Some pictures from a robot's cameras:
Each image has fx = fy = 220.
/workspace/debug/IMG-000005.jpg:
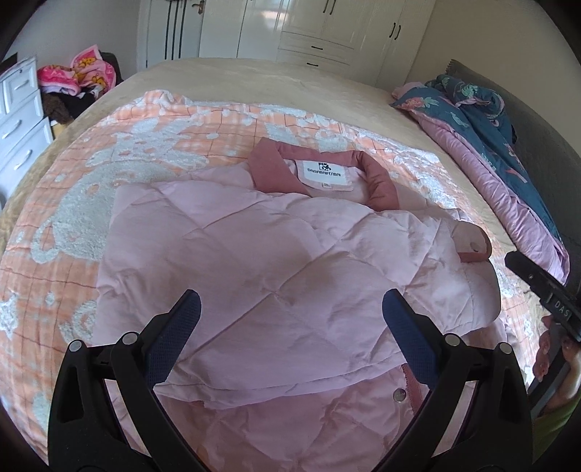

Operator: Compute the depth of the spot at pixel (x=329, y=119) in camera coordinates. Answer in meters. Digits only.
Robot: 0.505
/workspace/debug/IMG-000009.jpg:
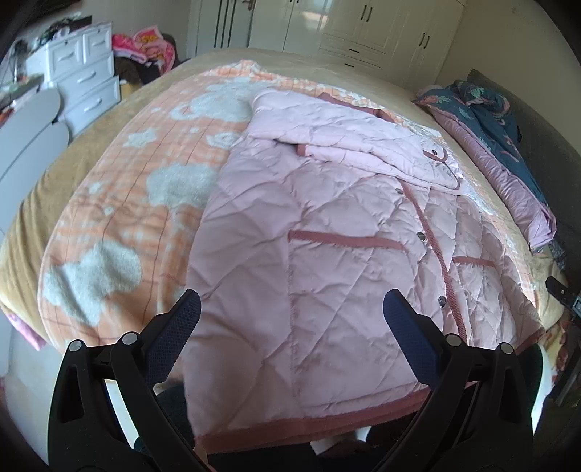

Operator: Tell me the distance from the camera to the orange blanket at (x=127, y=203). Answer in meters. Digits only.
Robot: 0.232
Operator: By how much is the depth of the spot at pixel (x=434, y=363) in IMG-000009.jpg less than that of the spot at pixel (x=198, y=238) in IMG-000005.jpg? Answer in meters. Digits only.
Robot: 0.110
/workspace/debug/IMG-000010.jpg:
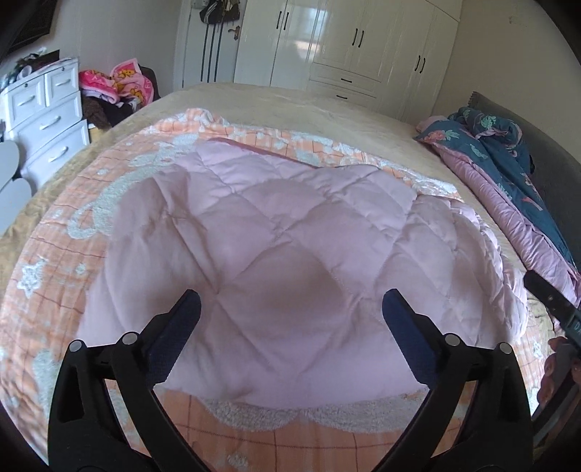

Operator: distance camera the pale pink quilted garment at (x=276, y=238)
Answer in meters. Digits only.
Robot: 0.175
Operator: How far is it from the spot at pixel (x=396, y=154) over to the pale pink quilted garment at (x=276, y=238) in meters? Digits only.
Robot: 0.735
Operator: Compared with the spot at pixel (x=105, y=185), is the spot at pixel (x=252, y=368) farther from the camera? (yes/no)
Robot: No.
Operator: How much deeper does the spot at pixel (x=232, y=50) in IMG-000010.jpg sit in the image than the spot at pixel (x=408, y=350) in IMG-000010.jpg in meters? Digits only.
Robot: 1.961
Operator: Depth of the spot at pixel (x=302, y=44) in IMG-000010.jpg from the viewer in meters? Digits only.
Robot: 1.704
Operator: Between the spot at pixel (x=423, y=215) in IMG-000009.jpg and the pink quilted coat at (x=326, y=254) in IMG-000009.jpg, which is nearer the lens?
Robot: pink quilted coat at (x=326, y=254) in IMG-000009.jpg
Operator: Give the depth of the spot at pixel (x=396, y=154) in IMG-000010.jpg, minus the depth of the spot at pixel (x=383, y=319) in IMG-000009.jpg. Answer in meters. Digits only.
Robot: 0.532
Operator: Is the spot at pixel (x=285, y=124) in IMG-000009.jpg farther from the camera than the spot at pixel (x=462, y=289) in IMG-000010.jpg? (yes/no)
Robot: Yes.
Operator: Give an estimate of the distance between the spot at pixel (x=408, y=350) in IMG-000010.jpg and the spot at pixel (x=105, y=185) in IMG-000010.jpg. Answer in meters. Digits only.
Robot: 0.459
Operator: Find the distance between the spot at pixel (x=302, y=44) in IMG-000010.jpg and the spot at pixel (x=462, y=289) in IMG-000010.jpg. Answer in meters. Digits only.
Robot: 2.508
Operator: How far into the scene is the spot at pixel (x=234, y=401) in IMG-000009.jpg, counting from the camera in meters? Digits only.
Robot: 0.115
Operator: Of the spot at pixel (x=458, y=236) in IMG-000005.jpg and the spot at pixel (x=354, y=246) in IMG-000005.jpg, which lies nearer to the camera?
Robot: spot at pixel (x=354, y=246) in IMG-000005.jpg
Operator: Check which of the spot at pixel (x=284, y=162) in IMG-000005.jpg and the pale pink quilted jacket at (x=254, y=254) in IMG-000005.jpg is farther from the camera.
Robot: spot at pixel (x=284, y=162) in IMG-000005.jpg
